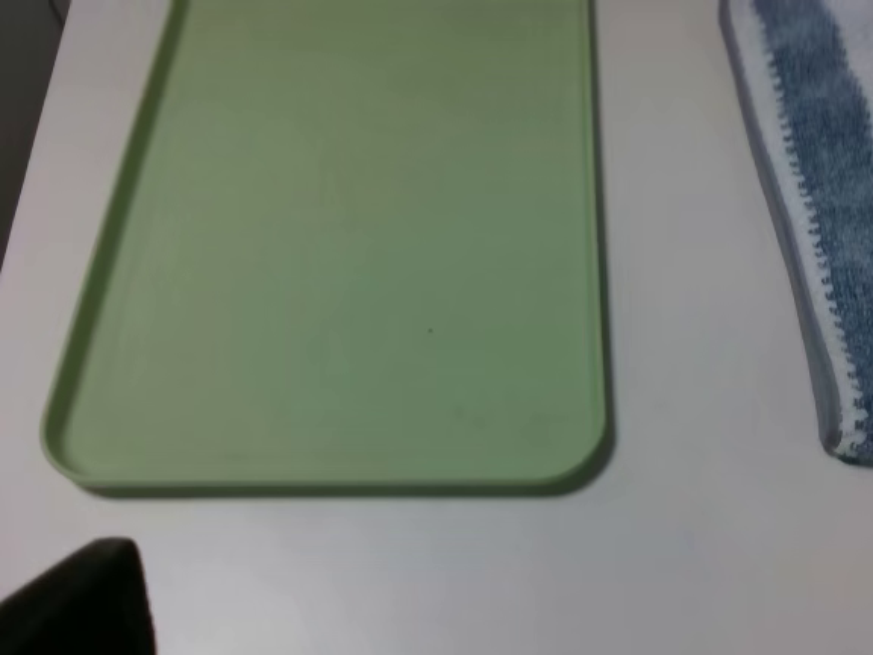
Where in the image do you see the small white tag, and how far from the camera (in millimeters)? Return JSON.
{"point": null, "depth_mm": null}
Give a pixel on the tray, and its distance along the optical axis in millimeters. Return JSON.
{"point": [332, 243], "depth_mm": 479}
